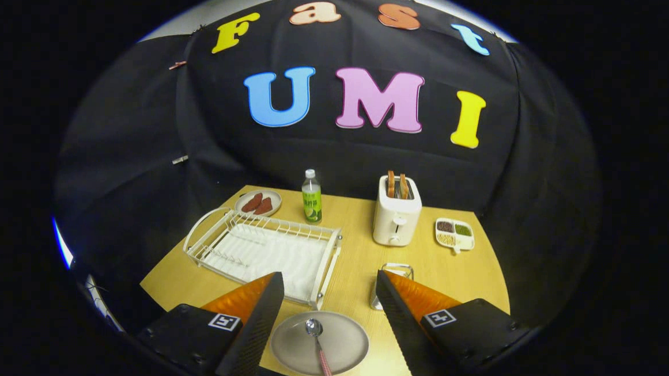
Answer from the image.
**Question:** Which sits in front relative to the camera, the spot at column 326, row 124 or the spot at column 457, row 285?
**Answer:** the spot at column 457, row 285

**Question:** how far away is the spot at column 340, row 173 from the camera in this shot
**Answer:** 84.1 cm

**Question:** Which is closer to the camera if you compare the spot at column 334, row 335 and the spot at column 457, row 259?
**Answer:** the spot at column 334, row 335

